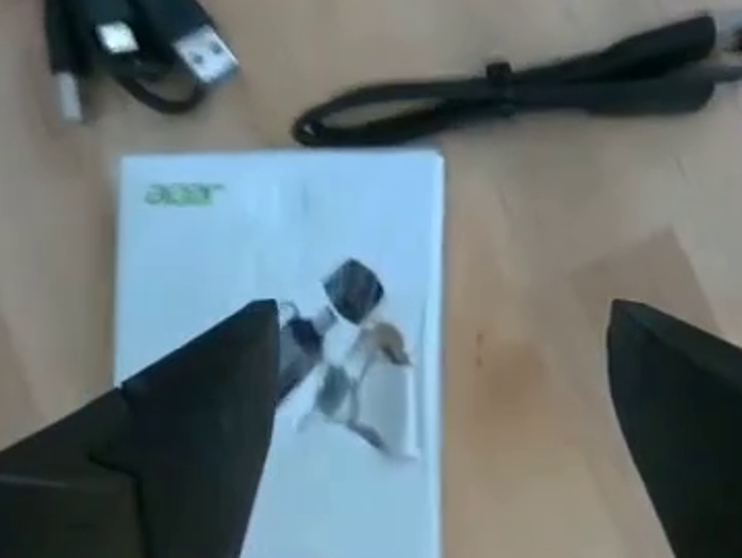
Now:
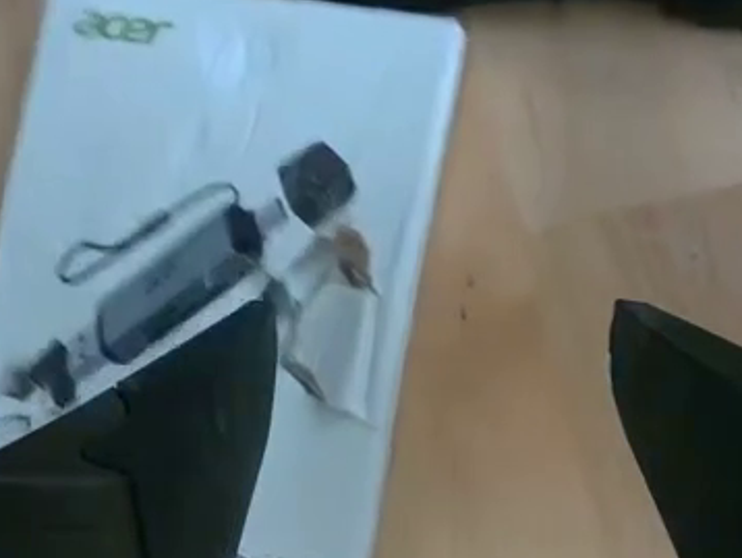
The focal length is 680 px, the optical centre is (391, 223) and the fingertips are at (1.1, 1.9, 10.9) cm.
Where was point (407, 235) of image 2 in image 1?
[428, 317]
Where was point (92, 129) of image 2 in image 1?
[174, 277]
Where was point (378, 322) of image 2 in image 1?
[418, 386]
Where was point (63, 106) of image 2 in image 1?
[148, 262]
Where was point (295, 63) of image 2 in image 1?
[319, 202]
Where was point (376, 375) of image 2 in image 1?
[423, 425]
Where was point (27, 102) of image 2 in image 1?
[119, 268]
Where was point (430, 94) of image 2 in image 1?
[426, 210]
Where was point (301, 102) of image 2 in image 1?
[330, 231]
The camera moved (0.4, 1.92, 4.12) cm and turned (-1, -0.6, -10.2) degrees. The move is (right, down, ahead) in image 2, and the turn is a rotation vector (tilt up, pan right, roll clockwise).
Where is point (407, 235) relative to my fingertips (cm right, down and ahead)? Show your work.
In image 1: (428, 317)
Lens distortion: small
Corrected for the turn = (428, 317) rotated by (1, 0.6, 10.2) degrees = (419, 311)
Parallax in y = 311 − 235 = 76 px
Pixels from centre = 311 − 223 = 88 px
Depth = (focal length × move down − pixels from centre × move ahead) / parallax = (680 × 1.92 − 88 × 4.12) / 76 = (1305.6 − 362.56) / 76 = 943.04 / 76 = 12.4 cm
Right of the camera = (x − centre x) × depth / focal length = (407 − 391) × 12.4 / 680 = 0.3 cm
Down from the camera = (y − centre y) × depth / focal length = (235 − 223) × 12.4 / 680 = 0.2 cm
From the fingertips = (right, down, depth) − fingertips = (0.3, 0.2, 12.4) − (1.1, 1.9, 10.9) = (-0.8, -1.7, 1.5) cm
Between the fingers? no
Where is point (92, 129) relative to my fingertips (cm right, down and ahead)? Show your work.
In image 1: (174, 277)
Lens distortion: small
Corrected for the turn = (174, 277) rotated by (1, 0.6, 10.2) degrees = (177, 227)
Parallax in y = 227 − 129 = 98 px
Pixels from centre = 227 − 223 = 4 px
Depth = (focal length × move down − pixels from centre × move ahead) / parallax = (680 × 1.92 − 4 × 4.12) / 98 = (1305.6 − 16.48) / 98 = 1289.12 / 98 = 13.2 cm
Right of the camera = (x − centre x) × depth / focal length = (92 − 391) × 13.2 / 680 = -5.8 cm
Down from the camera = (y − centre y) × depth / focal length = (129 − 223) × 13.2 / 680 = -1.8 cm
From the fingertips = (right, down, depth) − fingertips = (-5.8, -1.8, 13.2) − (1.1, 1.9, 10.9) = (-6.9, -3.7, 2.3) cm
Between the fingers? no
